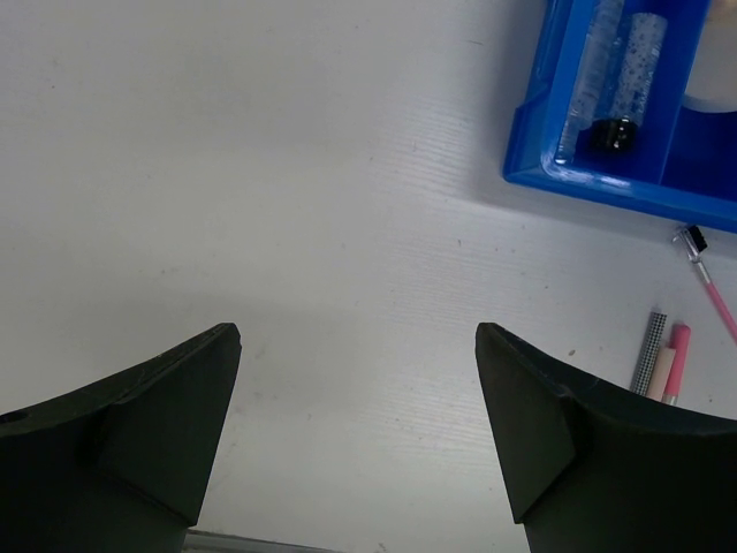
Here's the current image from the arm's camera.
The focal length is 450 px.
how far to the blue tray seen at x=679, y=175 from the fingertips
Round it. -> 33 cm.
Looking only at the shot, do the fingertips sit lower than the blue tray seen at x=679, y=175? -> Yes.
